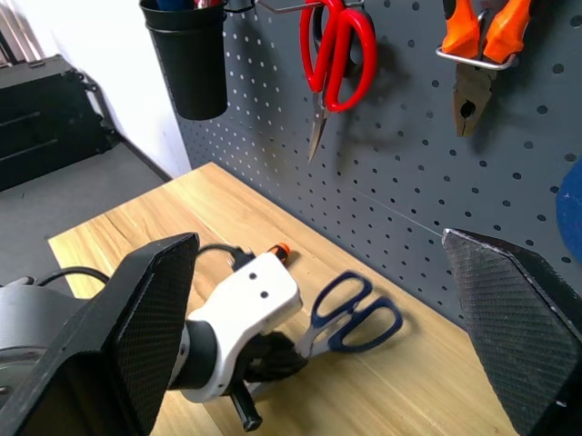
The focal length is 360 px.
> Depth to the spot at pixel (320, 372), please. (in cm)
35.1 cm.
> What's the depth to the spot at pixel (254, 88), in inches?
18.2 in.
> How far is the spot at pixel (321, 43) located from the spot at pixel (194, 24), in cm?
13.8 cm.
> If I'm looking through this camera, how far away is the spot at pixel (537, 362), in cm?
6.6 cm.
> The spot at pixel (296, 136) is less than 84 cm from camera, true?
Yep.
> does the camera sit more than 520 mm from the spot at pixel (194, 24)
Nope.
